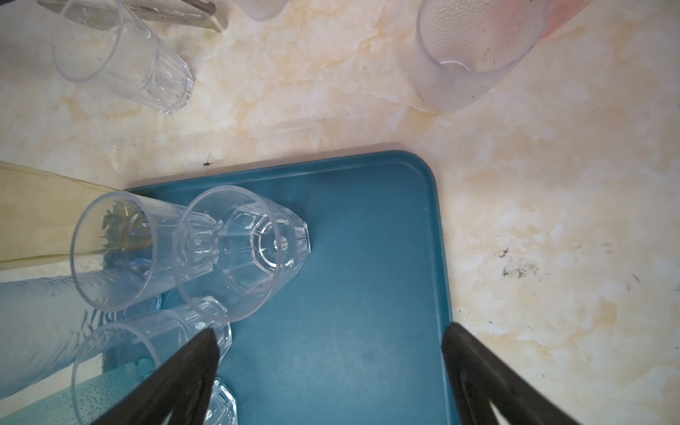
| Euclidean distance to the teal tray located at [350, 258] from fingertips | 13.9 centimeters |
